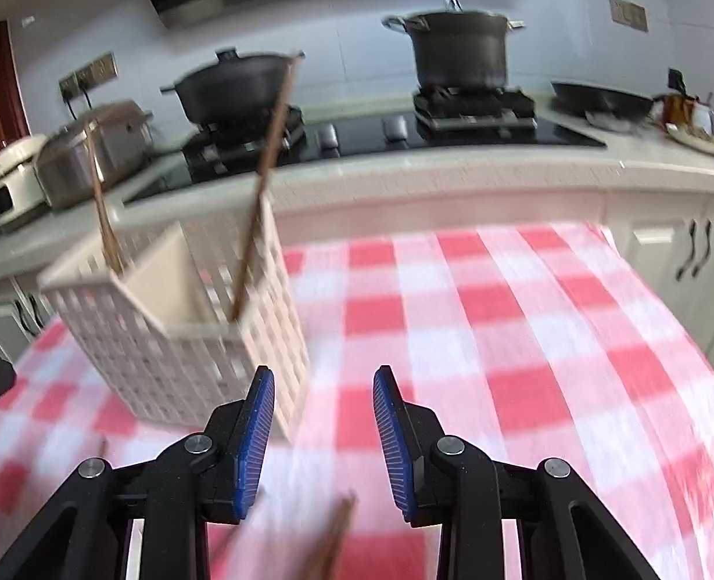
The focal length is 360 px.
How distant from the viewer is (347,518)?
0.179 m

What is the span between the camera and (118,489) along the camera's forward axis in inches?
2.29

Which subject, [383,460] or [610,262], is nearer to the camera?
[383,460]

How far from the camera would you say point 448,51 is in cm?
52.2

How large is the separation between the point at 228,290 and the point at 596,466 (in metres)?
0.285

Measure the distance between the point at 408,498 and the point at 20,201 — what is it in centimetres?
110.5

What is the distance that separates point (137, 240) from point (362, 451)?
22.2 centimetres

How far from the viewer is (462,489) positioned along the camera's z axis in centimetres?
6.4

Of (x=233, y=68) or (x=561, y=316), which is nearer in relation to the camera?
(x=561, y=316)

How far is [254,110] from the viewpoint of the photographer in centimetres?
58.6

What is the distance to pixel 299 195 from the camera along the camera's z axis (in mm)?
420

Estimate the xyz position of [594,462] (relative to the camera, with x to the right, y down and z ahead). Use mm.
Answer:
(159, 111, 177)

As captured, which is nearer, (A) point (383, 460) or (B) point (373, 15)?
(A) point (383, 460)

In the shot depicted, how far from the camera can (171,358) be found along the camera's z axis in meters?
0.185

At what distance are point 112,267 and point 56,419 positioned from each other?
0.190 metres

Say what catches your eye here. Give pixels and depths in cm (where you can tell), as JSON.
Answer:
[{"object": "black hob", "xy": [378, 133]}, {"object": "white perforated basket", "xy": [180, 348], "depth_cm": 17.9}]

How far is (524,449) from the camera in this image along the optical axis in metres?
0.200

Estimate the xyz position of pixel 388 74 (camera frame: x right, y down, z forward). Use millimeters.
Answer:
(97, -579, 843)
